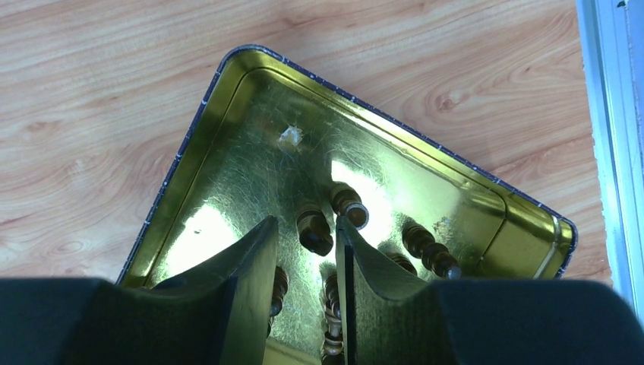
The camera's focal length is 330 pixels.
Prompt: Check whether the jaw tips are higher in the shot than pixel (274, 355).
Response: Yes.

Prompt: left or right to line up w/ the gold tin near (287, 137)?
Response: Left, I think.

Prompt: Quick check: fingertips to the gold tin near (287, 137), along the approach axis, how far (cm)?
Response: Still 4.9 cm.

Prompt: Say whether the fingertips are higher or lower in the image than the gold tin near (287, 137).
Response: The fingertips are lower in the image.

